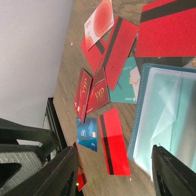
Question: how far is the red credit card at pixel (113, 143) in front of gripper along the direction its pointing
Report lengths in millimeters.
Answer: 98

